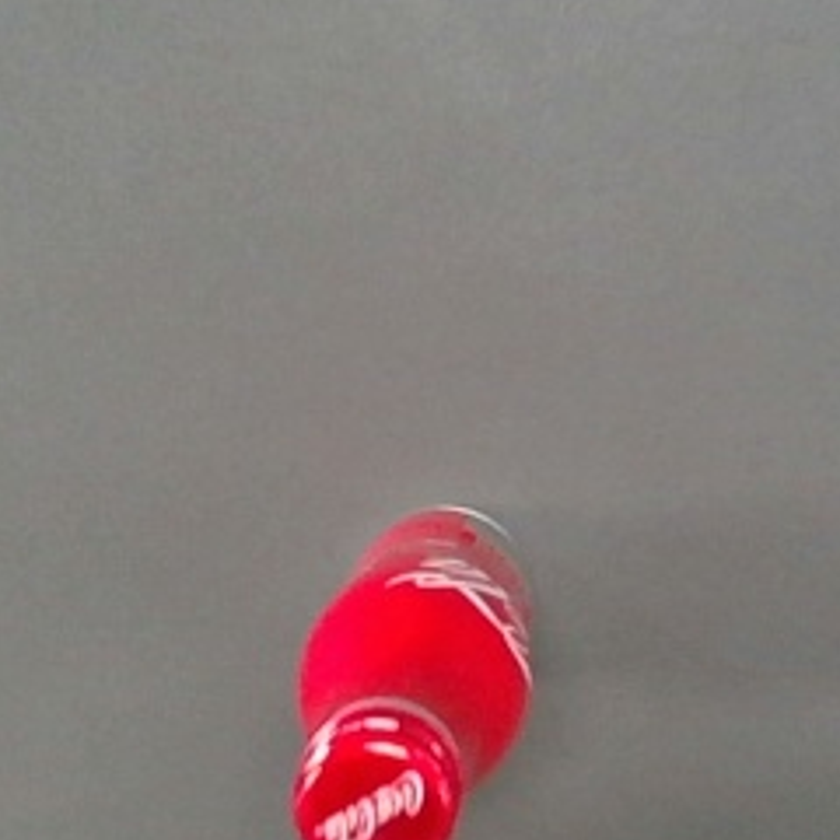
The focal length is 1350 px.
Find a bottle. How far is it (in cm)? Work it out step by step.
Location: (418, 656)
Edges: (299, 687), (526, 702)
Size in pixels = √((526 − 299)² + (702 − 687)²) = 227 px
True size ≈ 4.8 cm
Distance = focal length × true size ÷ size in pixels = 1350 × 4.8 ÷ 227 = 28.5 cm
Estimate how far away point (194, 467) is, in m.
0.400
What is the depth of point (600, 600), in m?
0.405
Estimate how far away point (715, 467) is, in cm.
39.8
